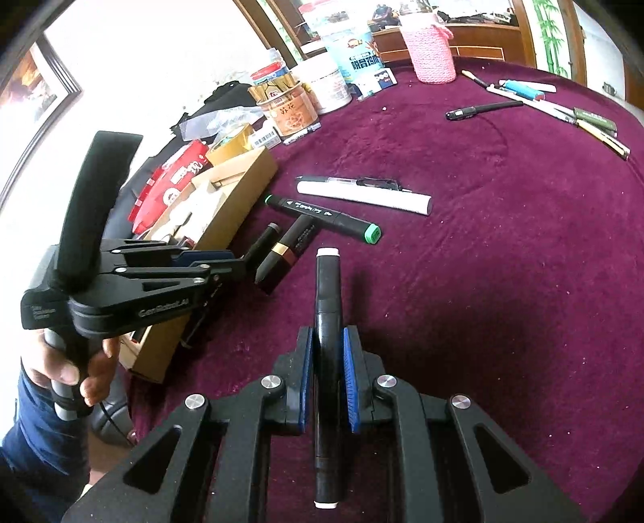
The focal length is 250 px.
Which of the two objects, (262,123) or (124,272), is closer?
(124,272)

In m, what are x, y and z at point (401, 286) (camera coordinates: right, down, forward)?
(0.050, 0.010, 0.154)

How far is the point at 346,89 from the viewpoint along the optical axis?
0.361 metres

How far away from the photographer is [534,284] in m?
0.112

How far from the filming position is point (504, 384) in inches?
3.74

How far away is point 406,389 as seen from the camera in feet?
0.239

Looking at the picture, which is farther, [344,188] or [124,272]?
[344,188]

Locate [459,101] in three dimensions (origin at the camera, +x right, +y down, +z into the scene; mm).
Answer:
(197, -247, 254)

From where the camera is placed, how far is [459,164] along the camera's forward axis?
189 mm

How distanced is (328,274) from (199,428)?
0.325ft

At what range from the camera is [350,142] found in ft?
0.929

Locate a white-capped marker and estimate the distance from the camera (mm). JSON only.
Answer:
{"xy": [327, 289], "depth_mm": 130}

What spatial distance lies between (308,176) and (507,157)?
8.73 inches

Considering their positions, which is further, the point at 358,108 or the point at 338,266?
the point at 358,108

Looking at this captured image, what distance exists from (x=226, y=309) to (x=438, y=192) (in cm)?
21.1

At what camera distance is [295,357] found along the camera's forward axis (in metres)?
0.092

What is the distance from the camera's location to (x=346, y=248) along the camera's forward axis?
191mm

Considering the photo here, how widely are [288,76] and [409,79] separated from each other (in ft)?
0.785
